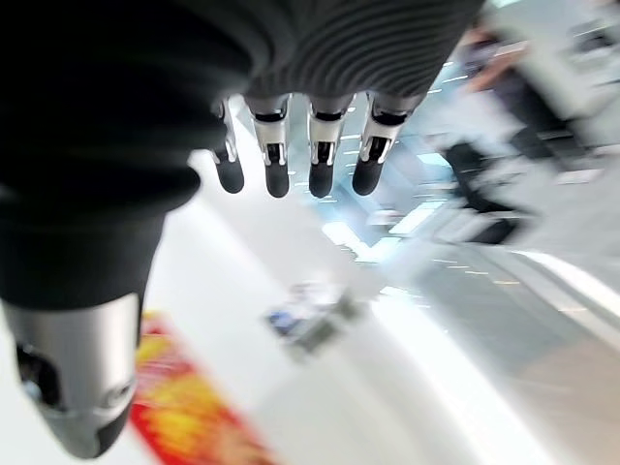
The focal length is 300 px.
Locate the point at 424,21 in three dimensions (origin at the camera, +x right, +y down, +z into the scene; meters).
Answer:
(0.027, -0.046, 0.063)

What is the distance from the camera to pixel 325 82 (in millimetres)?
77

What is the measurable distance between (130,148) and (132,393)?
2.14 inches

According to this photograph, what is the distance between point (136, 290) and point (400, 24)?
0.076 metres

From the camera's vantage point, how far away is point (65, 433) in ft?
0.213

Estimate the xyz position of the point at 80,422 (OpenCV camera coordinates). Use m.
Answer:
(-0.045, 0.037, 0.064)

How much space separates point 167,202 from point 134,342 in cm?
3.3

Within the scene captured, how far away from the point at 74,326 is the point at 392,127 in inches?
5.28

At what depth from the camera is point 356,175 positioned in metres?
0.179

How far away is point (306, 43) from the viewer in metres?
0.064

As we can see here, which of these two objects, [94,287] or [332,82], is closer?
[94,287]

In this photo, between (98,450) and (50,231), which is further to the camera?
(98,450)

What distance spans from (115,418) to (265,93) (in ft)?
0.280

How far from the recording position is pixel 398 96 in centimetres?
9.0

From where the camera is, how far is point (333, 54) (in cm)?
6.8

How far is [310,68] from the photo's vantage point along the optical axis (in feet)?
0.235

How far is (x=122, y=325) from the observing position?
6.2 cm

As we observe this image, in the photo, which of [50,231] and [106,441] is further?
[106,441]

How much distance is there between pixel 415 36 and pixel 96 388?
0.100 metres

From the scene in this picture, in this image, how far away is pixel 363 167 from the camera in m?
0.168

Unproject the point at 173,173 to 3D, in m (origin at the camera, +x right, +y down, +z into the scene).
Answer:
(-0.022, -0.013, 0.055)
